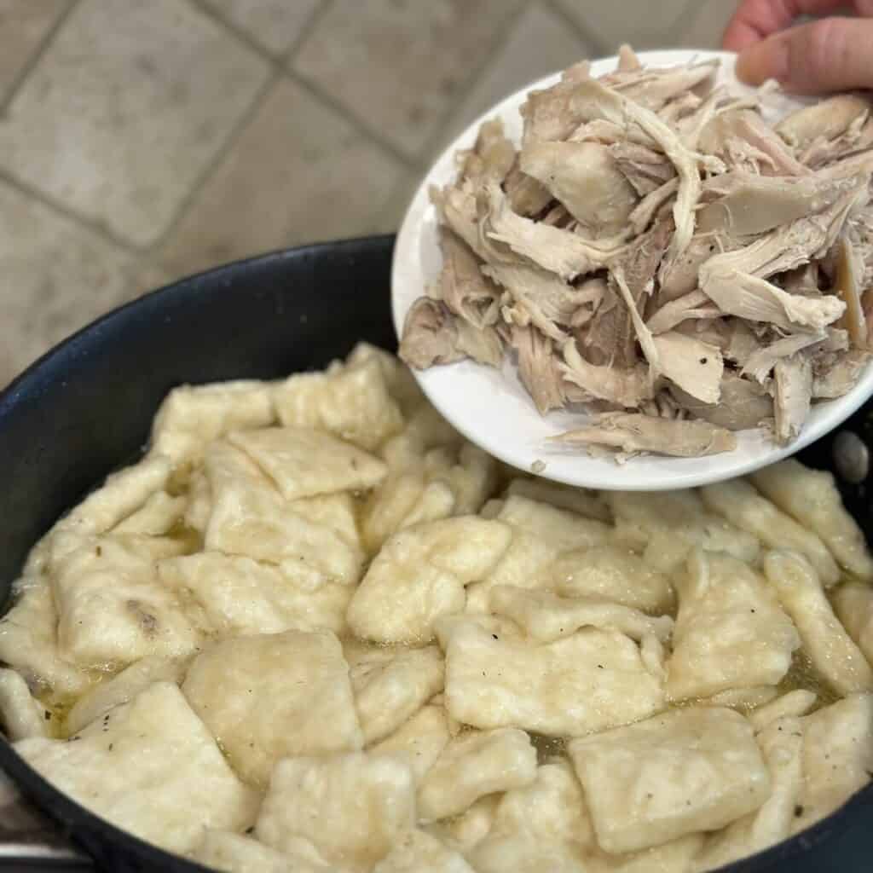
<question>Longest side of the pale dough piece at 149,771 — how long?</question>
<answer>Probably 0.060 m.</answer>
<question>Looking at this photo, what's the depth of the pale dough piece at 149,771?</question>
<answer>Somewhere near 0.397 m.</answer>
